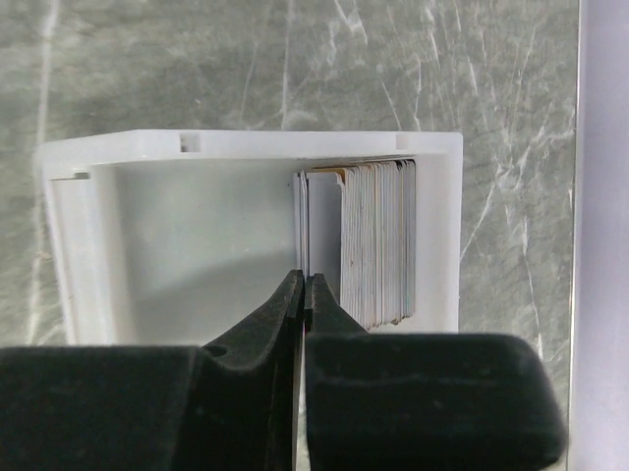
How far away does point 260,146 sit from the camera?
19.0 cm

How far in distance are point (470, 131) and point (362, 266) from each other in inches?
6.09

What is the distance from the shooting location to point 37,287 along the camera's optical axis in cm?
19.0

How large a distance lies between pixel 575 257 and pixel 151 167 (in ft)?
1.186

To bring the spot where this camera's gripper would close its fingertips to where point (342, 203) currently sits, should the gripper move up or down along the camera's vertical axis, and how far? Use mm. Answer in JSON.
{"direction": "up", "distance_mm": 31}

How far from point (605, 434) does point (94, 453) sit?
523 millimetres

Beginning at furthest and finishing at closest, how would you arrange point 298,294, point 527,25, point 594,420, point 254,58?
point 594,420, point 527,25, point 254,58, point 298,294

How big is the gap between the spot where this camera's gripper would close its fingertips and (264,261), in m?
0.091

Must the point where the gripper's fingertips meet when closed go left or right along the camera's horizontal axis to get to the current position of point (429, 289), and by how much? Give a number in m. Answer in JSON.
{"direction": "right", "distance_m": 0.065}

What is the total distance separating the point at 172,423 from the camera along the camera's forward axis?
0.098 ft

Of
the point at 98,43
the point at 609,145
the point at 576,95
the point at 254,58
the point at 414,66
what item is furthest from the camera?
the point at 609,145

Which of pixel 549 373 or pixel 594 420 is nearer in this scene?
pixel 549 373

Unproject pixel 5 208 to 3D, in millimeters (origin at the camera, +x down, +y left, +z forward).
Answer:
(-11, 150, 181)

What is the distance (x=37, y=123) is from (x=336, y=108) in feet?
0.516

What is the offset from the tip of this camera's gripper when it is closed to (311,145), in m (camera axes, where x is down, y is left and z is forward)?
(-0.060, 0.002, 0.041)

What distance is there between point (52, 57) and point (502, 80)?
11.31 inches

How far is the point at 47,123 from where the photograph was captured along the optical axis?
0.183 metres

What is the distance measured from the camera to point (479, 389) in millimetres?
31

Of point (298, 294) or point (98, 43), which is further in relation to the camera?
point (98, 43)

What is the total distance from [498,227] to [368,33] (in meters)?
0.178

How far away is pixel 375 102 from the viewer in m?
0.250

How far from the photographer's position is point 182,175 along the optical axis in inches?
8.25

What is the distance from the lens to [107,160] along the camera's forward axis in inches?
5.99

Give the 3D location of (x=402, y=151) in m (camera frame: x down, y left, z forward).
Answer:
(-0.042, -0.042, 0.200)

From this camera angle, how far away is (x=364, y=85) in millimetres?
246

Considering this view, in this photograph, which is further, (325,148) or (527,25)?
(527,25)

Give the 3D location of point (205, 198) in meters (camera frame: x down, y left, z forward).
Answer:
(-0.019, 0.065, 0.216)
